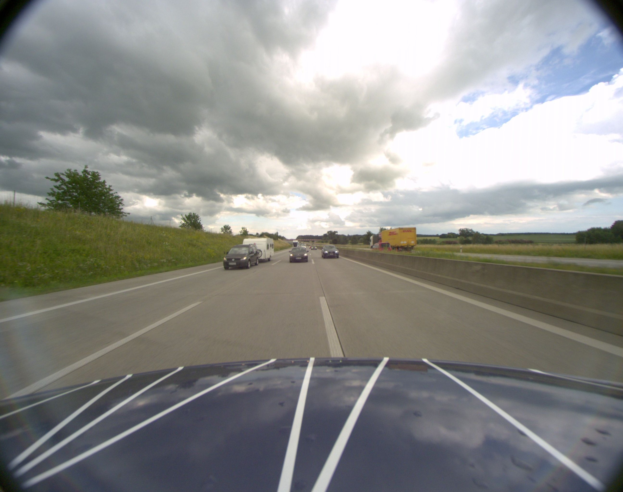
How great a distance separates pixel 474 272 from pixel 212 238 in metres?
44.8

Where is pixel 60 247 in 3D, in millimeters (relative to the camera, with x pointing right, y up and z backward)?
(-16402, 73, -14206)

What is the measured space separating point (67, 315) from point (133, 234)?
22614mm

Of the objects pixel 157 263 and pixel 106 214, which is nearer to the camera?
pixel 157 263

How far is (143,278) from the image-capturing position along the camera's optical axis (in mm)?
12783

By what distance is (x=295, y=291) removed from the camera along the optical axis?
808 cm

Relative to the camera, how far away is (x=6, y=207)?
1582 centimetres

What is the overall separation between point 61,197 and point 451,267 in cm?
4041

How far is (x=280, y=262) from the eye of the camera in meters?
21.5

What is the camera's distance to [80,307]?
6633mm

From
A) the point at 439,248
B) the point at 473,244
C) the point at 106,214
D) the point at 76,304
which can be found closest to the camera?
the point at 76,304

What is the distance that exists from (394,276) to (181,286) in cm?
993

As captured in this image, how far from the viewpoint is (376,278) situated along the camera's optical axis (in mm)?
10220

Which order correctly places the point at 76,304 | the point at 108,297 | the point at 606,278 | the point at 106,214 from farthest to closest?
the point at 106,214 > the point at 108,297 > the point at 76,304 > the point at 606,278

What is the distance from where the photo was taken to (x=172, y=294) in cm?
812

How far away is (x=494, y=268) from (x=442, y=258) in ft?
14.1

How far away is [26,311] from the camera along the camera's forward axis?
20.4 ft

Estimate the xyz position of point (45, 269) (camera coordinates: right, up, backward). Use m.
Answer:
(-14.19, -1.12, -11.63)

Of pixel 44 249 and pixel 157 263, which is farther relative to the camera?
pixel 157 263

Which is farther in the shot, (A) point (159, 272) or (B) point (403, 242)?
(B) point (403, 242)

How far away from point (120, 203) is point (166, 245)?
11.8m

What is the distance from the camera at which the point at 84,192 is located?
27.5m

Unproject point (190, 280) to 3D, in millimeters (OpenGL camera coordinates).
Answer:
(-6298, -1666, -11291)
